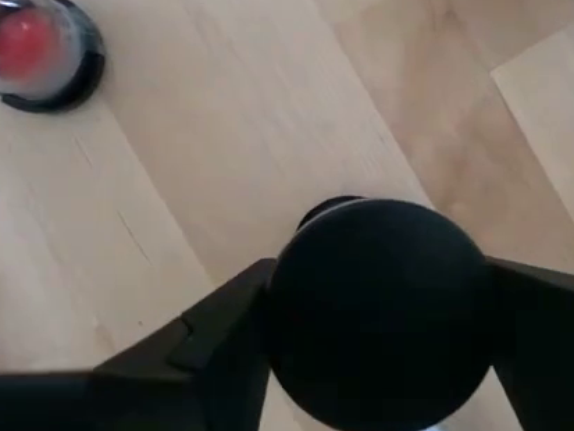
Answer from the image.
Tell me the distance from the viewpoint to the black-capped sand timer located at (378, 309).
Close to 0.083 m.

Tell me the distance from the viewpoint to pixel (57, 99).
Close to 0.184 m.

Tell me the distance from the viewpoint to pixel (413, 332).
Close to 0.083 m.

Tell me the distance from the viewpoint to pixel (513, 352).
Close to 0.080 m.

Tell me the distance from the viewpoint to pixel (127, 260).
Close to 0.190 m.

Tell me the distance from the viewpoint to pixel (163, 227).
Close to 0.189 m.

